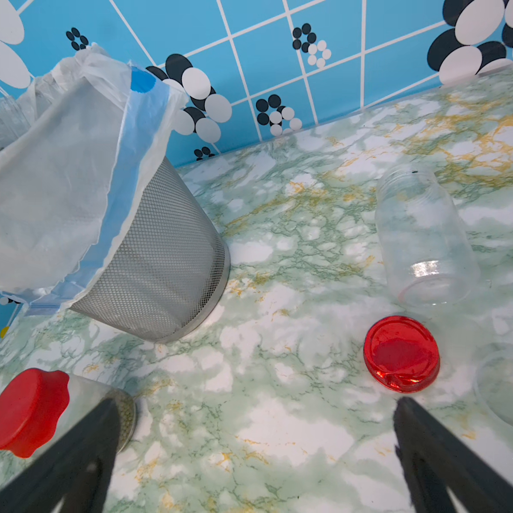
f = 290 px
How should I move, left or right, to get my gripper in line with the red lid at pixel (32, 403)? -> left
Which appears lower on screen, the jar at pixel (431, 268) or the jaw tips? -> the jaw tips
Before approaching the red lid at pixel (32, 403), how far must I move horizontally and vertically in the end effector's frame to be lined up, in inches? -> 7.8 left; 5.6 down
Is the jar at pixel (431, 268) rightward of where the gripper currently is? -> yes
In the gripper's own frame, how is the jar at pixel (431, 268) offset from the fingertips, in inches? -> 6.3 right; 1.5 down; 6.3 forward
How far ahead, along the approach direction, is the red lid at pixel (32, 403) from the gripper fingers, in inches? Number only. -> 4.3
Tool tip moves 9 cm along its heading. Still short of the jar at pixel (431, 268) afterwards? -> yes
